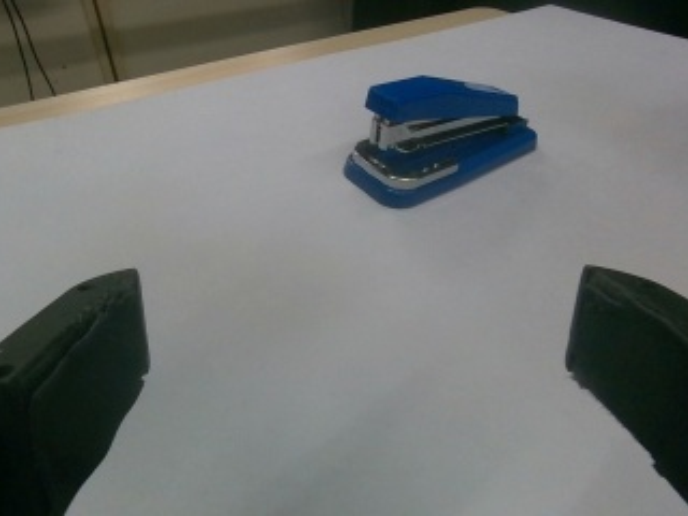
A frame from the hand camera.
[request] Tell me how far into the scene the stapler located at (439,138) sits, measured from the camera. Measure in inches.
[reply] 11.1 inches
[request] Determine the distance from the stapler located at (439,138) to point (41,394). Measure in inches.
[reply] 10.2 inches
[request] which of point (41,394) and point (502,306) does the camera see from farther away
[reply] Point (502,306)
[request] How far is point (91,119) to point (452,87) (inches)?
[reply] 10.3 inches
[request] Looking at this photo, would you say point (332,323) is nearer to the camera than point (91,119)? Yes or no?
[reply] Yes
